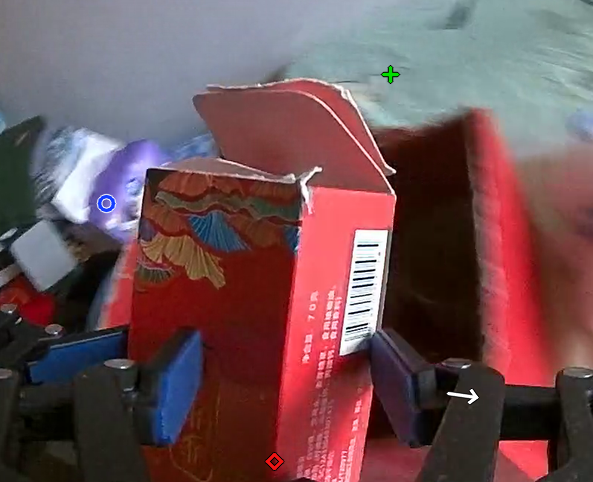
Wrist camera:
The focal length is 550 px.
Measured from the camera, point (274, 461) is 12.5 centimeters away.
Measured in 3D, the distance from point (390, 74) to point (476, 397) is 55.6 centimeters.
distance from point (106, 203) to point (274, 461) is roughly 64.9 centimeters
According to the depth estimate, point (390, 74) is 59.3 centimeters from the camera.
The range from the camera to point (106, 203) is 71.6 centimeters.
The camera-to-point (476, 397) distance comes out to 8.3 centimeters.
